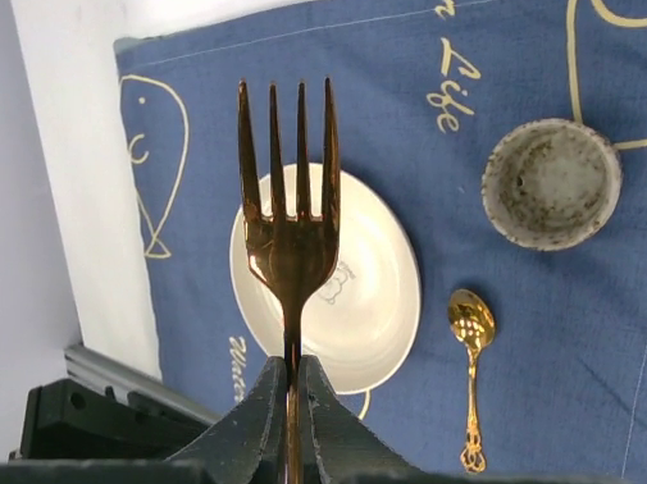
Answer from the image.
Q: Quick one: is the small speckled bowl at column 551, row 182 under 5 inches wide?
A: yes
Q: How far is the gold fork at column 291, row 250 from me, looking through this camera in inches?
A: From where the picture was taken, the gold fork at column 291, row 250 is about 5.0 inches away.
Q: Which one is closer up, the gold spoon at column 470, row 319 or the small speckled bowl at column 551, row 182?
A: Checking the gold spoon at column 470, row 319 against the small speckled bowl at column 551, row 182, the one with less depth is the small speckled bowl.
